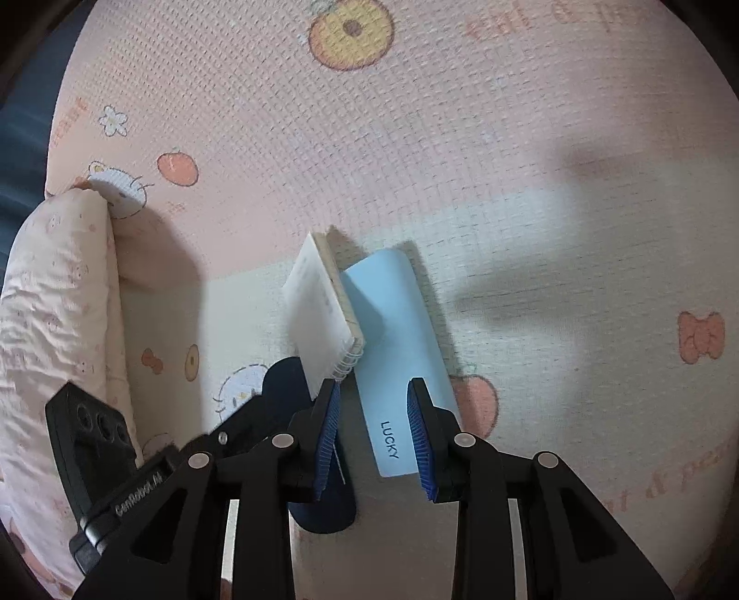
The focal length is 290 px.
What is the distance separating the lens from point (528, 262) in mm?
174

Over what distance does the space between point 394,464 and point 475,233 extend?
177 mm

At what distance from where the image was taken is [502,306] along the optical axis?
0.179 metres

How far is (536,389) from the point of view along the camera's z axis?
153mm

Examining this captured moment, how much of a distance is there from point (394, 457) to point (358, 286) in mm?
127

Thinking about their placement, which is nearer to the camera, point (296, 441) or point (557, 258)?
point (296, 441)

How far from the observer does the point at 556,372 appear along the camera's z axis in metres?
0.148

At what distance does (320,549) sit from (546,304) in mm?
294

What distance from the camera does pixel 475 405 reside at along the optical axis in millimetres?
174

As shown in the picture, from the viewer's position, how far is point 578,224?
0.511 feet

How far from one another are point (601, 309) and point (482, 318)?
86 millimetres

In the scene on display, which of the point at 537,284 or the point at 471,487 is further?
the point at 537,284

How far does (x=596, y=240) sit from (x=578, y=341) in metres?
0.073

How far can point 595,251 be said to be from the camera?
5.73 inches

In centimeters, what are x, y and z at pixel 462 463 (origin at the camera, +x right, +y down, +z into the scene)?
(2.8, 4.5, 7.1)

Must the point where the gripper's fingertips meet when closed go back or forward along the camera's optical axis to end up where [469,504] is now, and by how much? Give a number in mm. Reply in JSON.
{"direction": "back", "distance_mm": 75}

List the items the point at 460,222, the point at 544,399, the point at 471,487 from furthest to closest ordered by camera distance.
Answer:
1. the point at 460,222
2. the point at 544,399
3. the point at 471,487

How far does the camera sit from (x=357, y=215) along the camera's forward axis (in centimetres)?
25.4

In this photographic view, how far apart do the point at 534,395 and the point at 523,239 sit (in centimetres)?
10.8

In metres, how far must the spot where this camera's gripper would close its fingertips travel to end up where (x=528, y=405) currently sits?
0.107

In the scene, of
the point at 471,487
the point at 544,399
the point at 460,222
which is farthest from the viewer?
the point at 460,222

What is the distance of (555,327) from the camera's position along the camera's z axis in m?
0.155

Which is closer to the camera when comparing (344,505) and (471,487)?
(471,487)

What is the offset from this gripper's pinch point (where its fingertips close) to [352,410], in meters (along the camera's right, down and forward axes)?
(-0.014, 0.047, 0.095)

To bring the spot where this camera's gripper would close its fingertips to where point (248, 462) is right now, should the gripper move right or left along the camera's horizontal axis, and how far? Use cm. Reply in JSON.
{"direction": "left", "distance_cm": 3.5}

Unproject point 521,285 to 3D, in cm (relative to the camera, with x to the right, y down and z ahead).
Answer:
(10.5, -1.7, 17.4)

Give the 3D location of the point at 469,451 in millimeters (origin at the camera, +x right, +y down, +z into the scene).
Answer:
(30, 42, 73)
